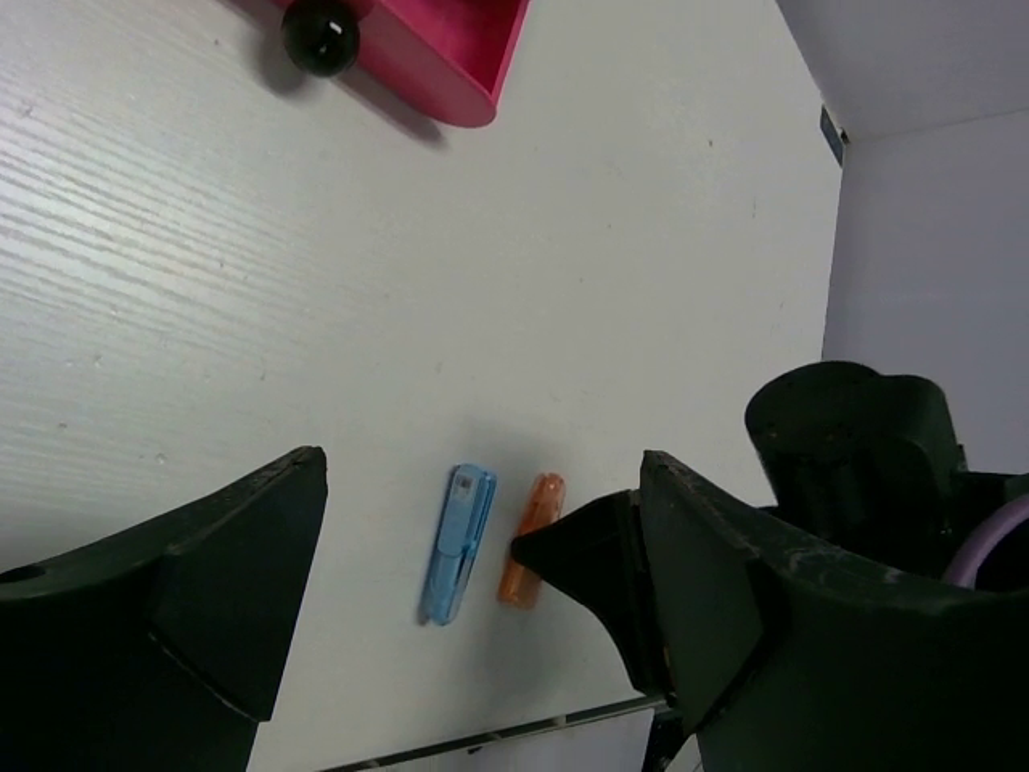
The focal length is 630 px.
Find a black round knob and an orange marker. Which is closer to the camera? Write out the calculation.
Black round knob: at (319, 28), depth ≈ 24.2 cm
Orange marker: at (520, 586), depth ≈ 38.1 cm
Depths: 24.2 < 38.1
Answer: black round knob
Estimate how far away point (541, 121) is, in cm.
38.9
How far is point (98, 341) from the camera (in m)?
0.220
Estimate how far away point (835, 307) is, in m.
0.882
